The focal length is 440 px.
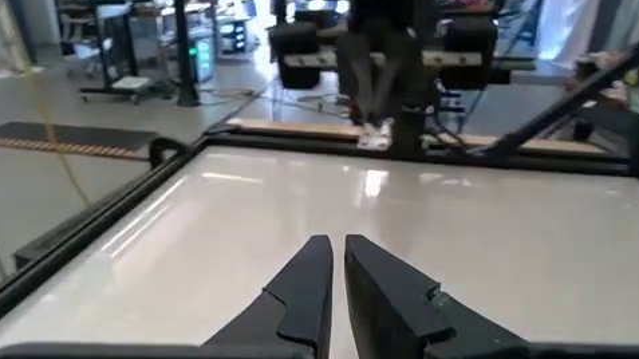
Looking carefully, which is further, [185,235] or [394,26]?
[185,235]

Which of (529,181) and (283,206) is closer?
(283,206)

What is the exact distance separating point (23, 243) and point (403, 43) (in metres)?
2.236

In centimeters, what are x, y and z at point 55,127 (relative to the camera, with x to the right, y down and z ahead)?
(-214.1, -41.8, 340.3)

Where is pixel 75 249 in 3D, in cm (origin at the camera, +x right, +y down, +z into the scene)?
(-28.1, 8.1, 48.3)

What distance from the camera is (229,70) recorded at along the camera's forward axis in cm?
488.7

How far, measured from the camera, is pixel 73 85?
14.968ft

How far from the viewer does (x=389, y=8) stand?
0.357m

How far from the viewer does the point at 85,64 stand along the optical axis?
15.736 feet

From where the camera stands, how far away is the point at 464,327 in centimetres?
6.3

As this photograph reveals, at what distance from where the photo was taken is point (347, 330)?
0.391 m

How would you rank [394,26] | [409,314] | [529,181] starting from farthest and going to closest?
[529,181], [394,26], [409,314]

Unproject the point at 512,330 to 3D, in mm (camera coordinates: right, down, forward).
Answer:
(173, 136, 394)

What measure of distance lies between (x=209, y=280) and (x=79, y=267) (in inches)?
5.90

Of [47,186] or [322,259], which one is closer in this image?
[322,259]

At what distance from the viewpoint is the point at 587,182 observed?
0.675m

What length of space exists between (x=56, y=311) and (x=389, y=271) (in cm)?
42.9

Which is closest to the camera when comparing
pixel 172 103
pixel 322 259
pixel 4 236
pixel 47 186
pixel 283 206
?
pixel 322 259

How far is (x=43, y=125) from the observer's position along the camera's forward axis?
11.474 feet

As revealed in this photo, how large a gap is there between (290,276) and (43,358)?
4.9 cm

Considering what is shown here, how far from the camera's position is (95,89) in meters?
4.095

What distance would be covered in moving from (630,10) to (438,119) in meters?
4.608

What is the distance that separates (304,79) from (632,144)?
0.587 m
